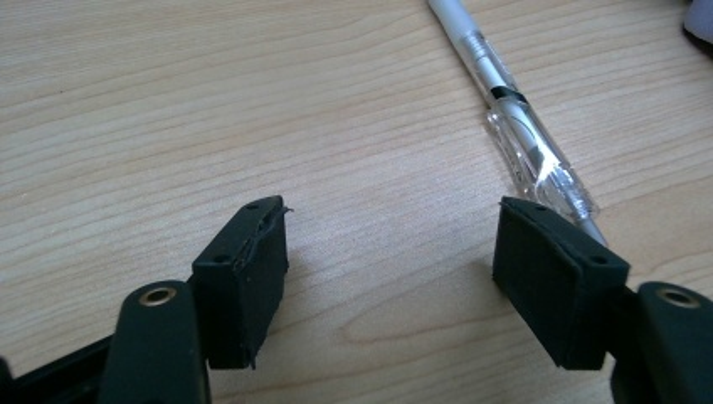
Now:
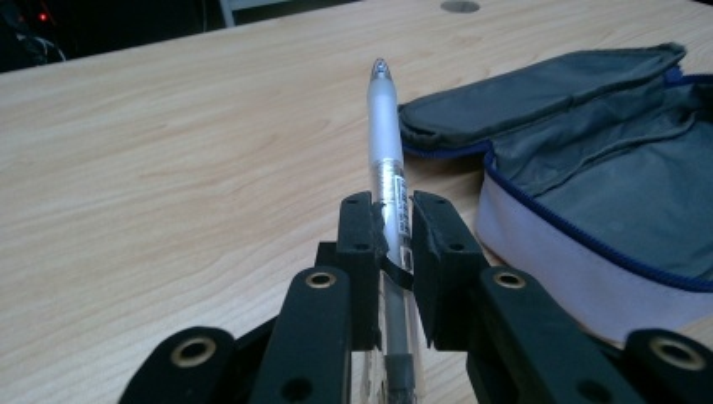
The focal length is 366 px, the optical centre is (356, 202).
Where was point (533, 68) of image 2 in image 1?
out of view
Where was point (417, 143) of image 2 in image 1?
out of view
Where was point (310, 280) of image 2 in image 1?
on the gripper
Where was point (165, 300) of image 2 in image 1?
[303, 49]
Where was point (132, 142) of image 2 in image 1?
out of view
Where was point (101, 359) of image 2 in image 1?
[239, 91]
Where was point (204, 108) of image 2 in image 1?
out of view
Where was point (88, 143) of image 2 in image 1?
out of view
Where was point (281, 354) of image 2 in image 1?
on the gripper
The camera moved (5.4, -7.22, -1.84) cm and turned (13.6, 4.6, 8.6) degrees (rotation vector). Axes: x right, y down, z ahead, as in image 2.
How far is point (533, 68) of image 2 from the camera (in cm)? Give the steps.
Same point in image 1: out of view, so can't triangulate
Estimated depth: about 30.3 cm
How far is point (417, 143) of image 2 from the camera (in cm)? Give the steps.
Same point in image 1: out of view, so can't triangulate
Estimated depth: about 22.6 cm
